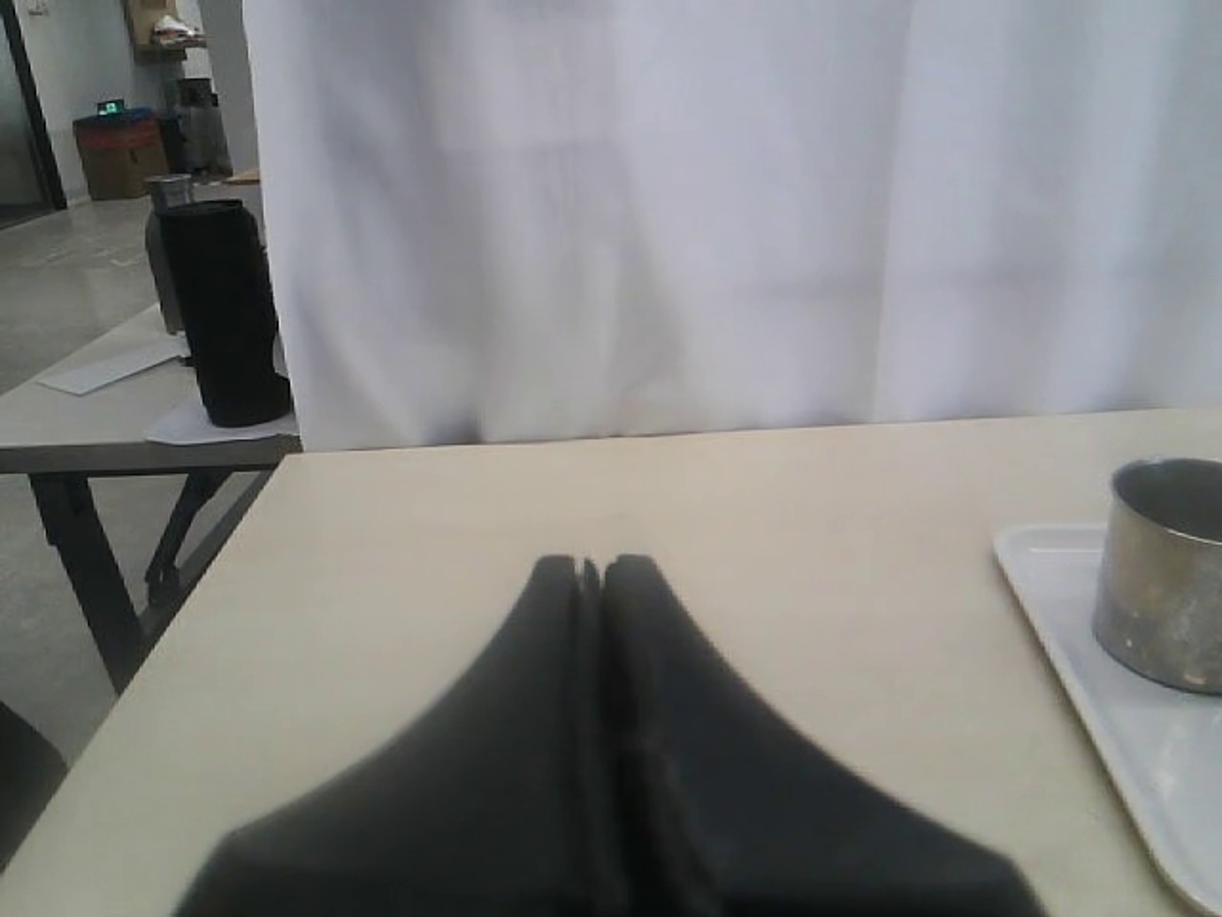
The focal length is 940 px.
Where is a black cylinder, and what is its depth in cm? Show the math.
Pixel: (222, 314)
Opposite edges: (202, 201), (257, 425)
Span in the image = √((257 - 202)² + (425 - 201)²) = 231 px
Physical span ≈ 18.1 cm
Distance = focal length × physical span / span in the image = 940 × 18.1 / 231 = 73.7 cm
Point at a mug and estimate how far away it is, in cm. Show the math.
Pixel: (1165, 575)
Opposite edges: (1158, 461), (1158, 682)
Span in the image = 682 - 461 = 221 px
Physical span ≈ 10.1 cm
Distance = focal length × physical span / span in the image = 940 × 10.1 / 221 = 43.0 cm
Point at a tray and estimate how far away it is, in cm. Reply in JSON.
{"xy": [1127, 767], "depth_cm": 37.0}
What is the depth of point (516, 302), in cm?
64.0
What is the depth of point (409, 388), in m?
0.670
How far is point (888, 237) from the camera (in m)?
0.627
